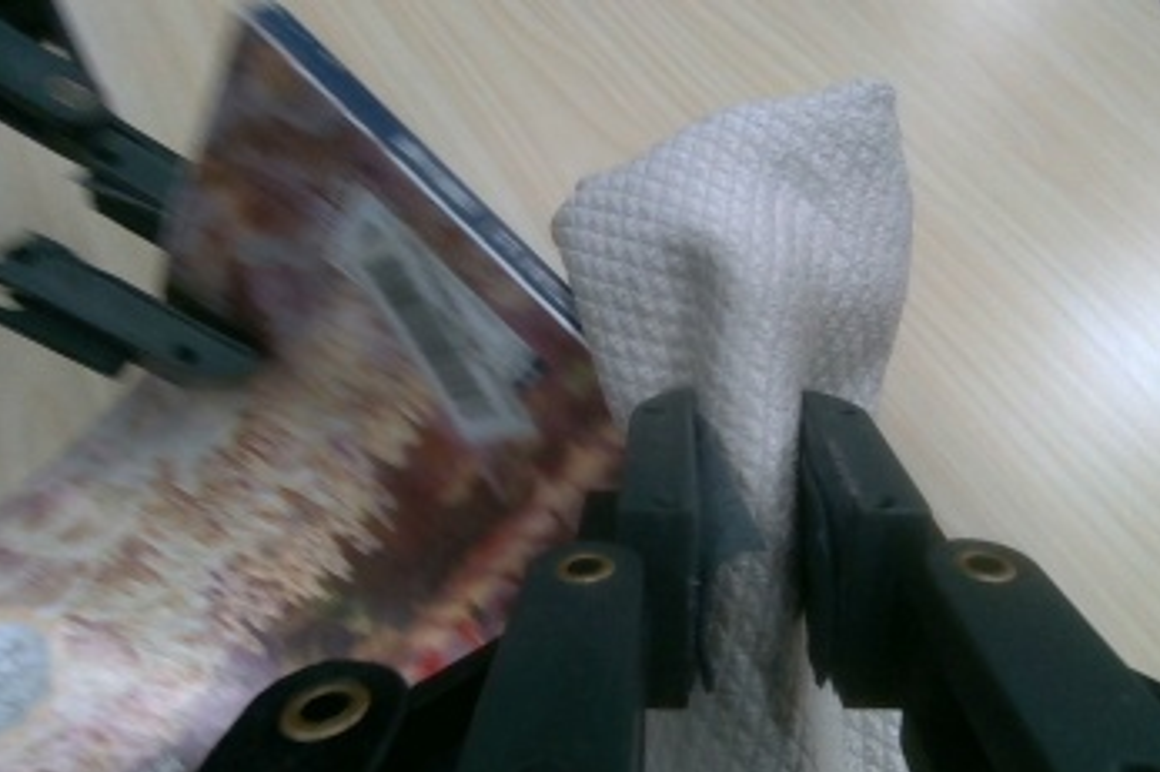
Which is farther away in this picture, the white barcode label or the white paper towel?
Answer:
the white barcode label
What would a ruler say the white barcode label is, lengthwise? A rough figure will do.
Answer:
about 48 millimeters
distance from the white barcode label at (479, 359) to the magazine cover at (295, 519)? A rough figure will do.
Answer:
about 66 millimeters
